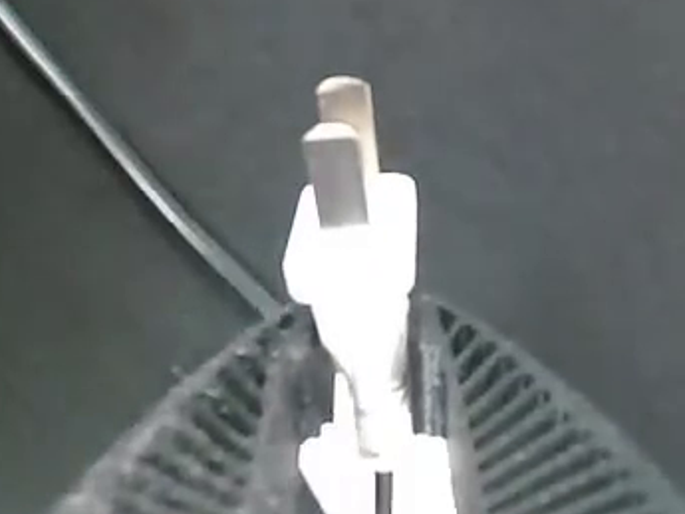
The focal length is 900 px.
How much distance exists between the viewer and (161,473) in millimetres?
97

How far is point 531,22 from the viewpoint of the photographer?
216 millimetres

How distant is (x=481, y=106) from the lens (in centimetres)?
21.1

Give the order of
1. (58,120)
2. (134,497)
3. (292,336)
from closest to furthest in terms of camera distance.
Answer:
1. (134,497)
2. (292,336)
3. (58,120)

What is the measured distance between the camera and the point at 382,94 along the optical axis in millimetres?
208

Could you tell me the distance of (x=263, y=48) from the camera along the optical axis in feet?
0.676

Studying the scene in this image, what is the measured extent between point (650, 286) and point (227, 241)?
0.328 feet

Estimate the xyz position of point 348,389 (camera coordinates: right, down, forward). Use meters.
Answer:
(0.001, 0.019, 0.128)

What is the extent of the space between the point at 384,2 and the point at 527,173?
0.053 meters

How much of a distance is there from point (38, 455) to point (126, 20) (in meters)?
0.093

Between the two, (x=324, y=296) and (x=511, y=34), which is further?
(x=511, y=34)

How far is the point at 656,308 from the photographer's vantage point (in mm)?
211

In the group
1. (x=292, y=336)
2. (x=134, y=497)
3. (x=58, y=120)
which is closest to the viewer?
(x=134, y=497)

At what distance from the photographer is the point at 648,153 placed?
0.216 meters

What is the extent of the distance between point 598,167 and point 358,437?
11.1 centimetres

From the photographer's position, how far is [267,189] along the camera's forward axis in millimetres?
202

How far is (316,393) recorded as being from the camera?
0.400 feet

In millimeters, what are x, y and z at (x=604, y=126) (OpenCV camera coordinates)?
(64, -32, 215)

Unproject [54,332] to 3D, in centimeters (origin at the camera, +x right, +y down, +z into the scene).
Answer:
(-5.8, 1.5, 19.3)

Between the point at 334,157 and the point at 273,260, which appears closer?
the point at 334,157

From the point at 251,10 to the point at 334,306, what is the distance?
4.28 inches

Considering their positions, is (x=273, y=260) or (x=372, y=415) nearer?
(x=372, y=415)
